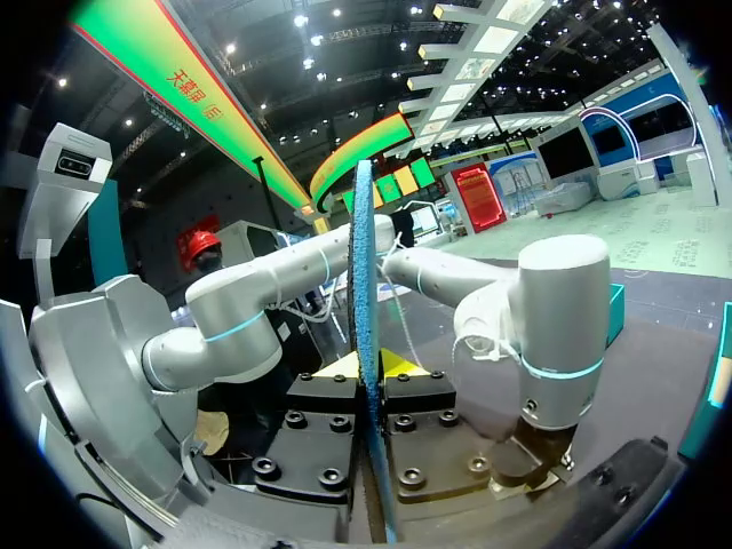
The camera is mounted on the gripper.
please estimate depth for the spot at pixel x=301, y=222 8.20 metres
Relative to the camera, is the spot at pixel x=236, y=249 farther off than the spot at pixel x=267, y=220? Reply YES or NO. NO
Along the viewing direction, how far away is the spot at pixel x=214, y=180? 6.37 metres
If you measured straight from the spot at pixel x=467, y=93 to the spot at pixel x=267, y=220 with a ruler, what would you get? 7.78 metres
camera to the spot at pixel x=559, y=231 distance pls 3.86 metres
